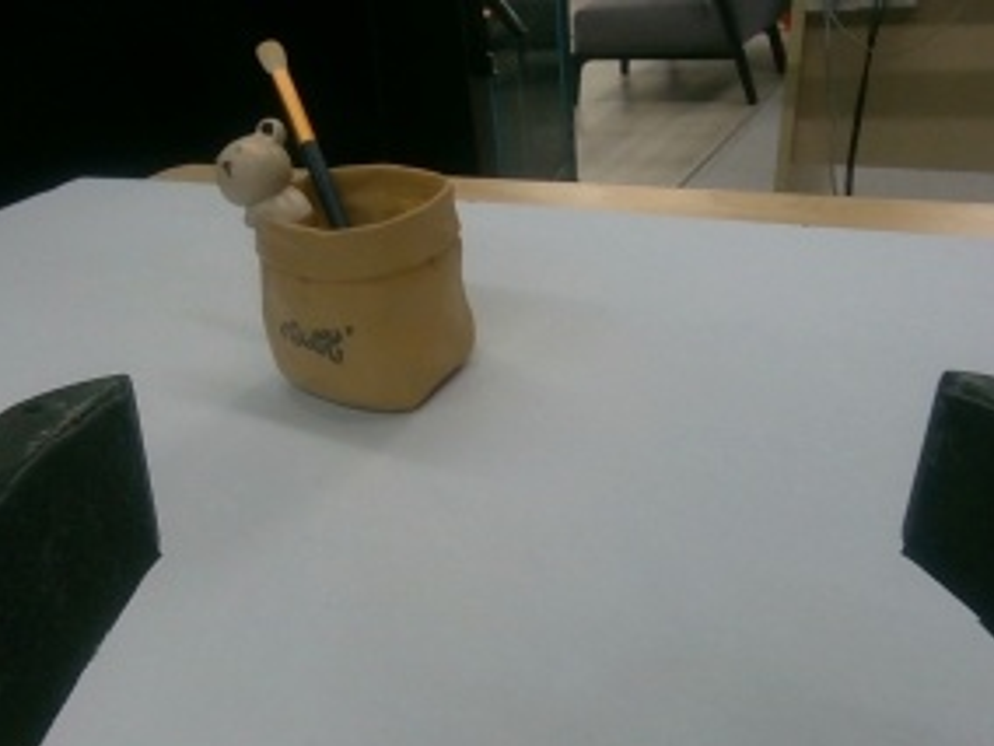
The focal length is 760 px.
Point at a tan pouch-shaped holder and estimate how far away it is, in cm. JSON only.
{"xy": [369, 327], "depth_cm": 27.8}
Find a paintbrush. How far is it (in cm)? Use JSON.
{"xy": [271, 54], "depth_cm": 31.3}
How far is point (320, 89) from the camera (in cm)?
148.5
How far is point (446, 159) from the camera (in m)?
1.592
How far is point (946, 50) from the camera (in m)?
1.270
